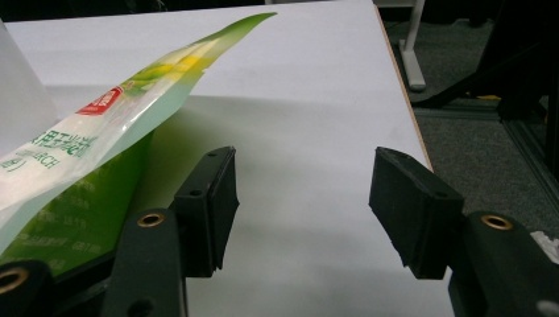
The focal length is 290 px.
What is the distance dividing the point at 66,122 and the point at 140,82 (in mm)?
52

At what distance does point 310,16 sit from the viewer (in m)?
0.333

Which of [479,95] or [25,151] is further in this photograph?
[479,95]

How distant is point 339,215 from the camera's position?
14.4cm

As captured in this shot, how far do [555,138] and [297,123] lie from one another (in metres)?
1.104

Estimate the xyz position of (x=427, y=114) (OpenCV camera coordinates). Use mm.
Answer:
(626, -185, 1201)

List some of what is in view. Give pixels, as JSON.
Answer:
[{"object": "pouch", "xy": [92, 144]}]

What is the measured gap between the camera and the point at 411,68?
137.6cm

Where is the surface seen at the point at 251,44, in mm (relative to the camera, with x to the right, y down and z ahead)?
(-28, -116, 292)

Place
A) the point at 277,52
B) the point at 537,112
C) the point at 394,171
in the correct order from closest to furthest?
the point at 394,171 → the point at 277,52 → the point at 537,112

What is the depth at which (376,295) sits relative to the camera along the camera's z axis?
117 millimetres

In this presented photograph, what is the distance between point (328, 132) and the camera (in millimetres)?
189

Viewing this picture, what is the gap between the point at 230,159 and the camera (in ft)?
0.310

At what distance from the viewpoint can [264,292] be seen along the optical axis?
0.121 meters

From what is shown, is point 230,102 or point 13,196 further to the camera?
point 230,102

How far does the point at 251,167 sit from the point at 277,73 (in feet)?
0.359

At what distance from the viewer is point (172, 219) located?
0.067 meters

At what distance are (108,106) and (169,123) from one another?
74mm
